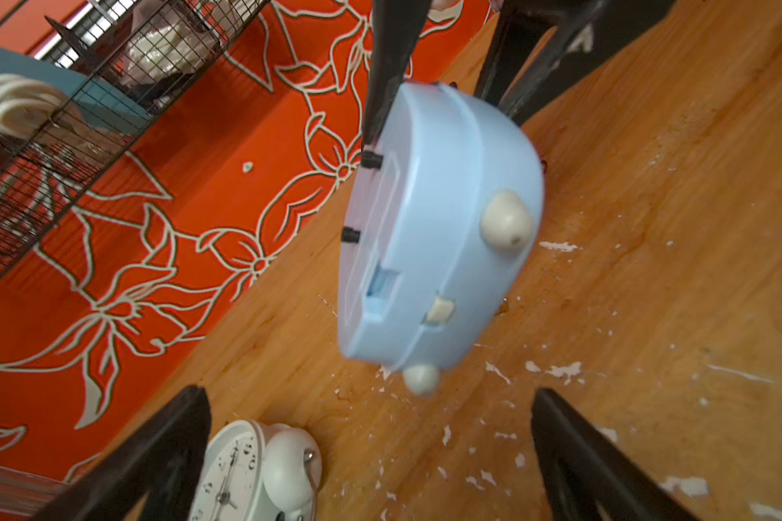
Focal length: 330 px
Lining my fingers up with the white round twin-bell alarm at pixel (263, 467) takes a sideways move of 79 mm left.
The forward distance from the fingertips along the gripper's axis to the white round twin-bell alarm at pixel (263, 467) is 71 mm.
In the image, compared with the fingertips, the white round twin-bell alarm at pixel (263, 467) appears lower.
